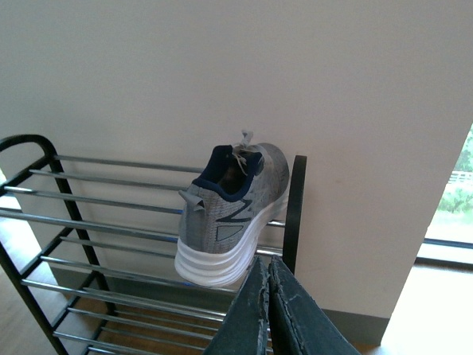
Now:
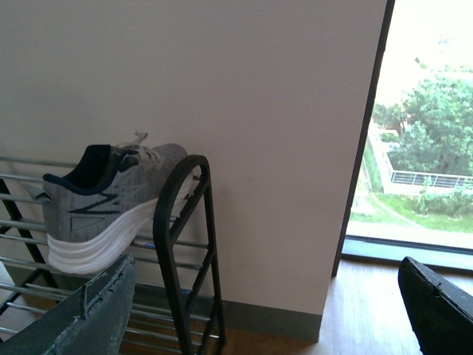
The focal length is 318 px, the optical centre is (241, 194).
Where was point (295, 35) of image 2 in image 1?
[297, 36]
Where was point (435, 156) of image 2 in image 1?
hidden
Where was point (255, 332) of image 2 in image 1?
hidden
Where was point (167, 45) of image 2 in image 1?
[162, 47]
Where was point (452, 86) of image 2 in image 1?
hidden
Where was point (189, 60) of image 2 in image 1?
[185, 63]
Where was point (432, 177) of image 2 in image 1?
hidden
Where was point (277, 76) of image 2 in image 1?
[278, 79]
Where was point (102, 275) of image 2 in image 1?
on the gripper
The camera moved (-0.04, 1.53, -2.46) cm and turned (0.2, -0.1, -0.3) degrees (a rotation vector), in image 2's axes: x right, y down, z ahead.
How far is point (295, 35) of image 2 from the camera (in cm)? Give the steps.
Same point in image 1: (297, 36)
Lens distortion: small
Corrected for the turn = (297, 36) rotated by (-0.2, 0.1, 0.3) degrees = (298, 38)
Shift in x = 298 − 295 = 3 px, too small to triangulate
Estimated depth ≈ 46.0 cm
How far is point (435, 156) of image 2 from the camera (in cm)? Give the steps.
Same point in image 1: hidden, so can't triangulate
Estimated depth ≈ 97.7 cm
